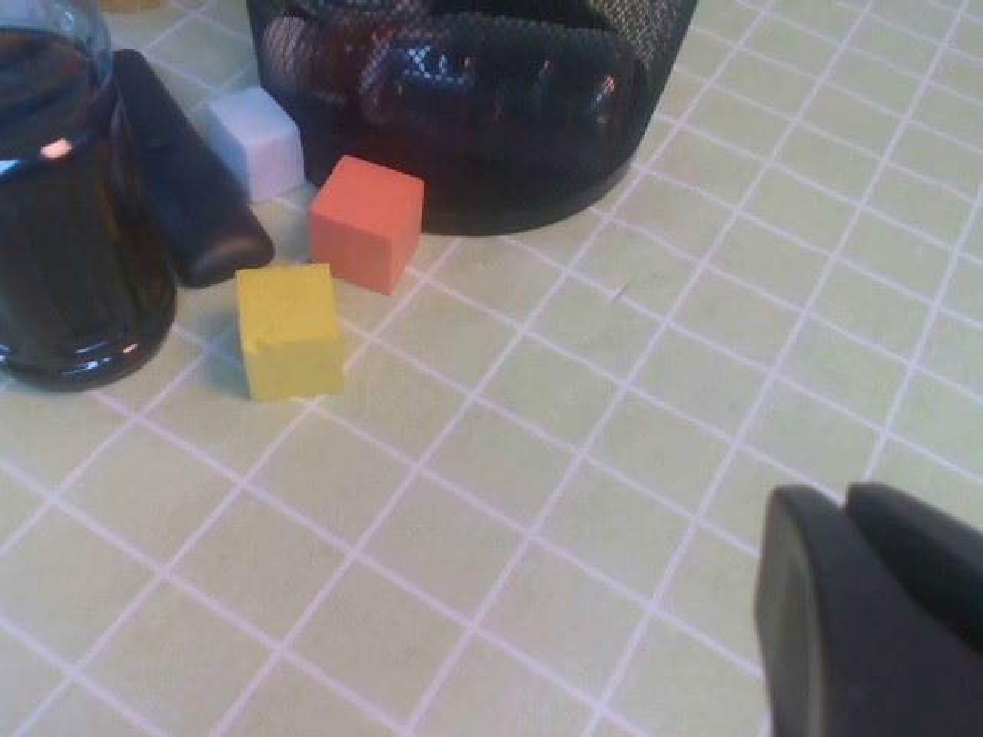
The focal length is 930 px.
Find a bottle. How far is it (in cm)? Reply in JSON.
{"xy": [86, 283], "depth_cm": 31.6}
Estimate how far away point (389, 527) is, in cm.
33.5
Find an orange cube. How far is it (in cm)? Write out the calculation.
Location: (366, 211)
Edge pixels: (344, 280), (384, 168)
Apparent span = sqrt((384 - 344)^2 + (280 - 168)^2) = 119 px
Physical span ≈ 4.9 cm
Depth = focal length * physical span / apparent span = 930 * 4.9 / 119 = 38.3 cm
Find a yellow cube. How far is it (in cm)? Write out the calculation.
Location: (287, 318)
Edge pixels: (282, 267), (297, 395)
Apparent span = sqrt((297 - 282)^2 + (395 - 267)^2) = 129 px
Physical span ≈ 4.9 cm
Depth = focal length * physical span / apparent span = 930 * 4.9 / 129 = 35.3 cm
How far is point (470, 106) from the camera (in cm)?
39.3
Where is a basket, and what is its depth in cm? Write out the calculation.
Location: (513, 103)
Edge pixels: (294, 117), (650, 117)
Apparent span = 650 - 294 = 356 px
Physical span ≈ 16.1 cm
Depth = focal length * physical span / apparent span = 930 * 16.1 / 356 = 42.1 cm
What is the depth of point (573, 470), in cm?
35.6
